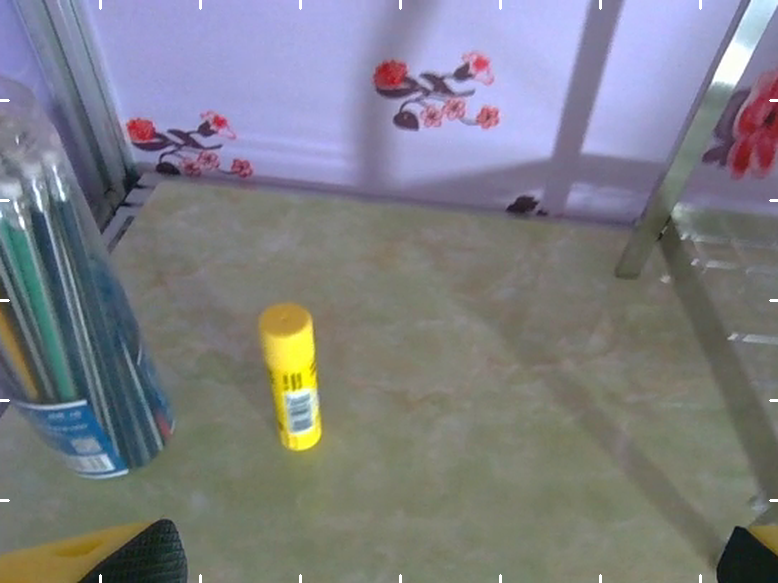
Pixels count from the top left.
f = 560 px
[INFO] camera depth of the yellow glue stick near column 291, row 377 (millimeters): 295
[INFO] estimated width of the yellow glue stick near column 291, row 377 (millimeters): 25
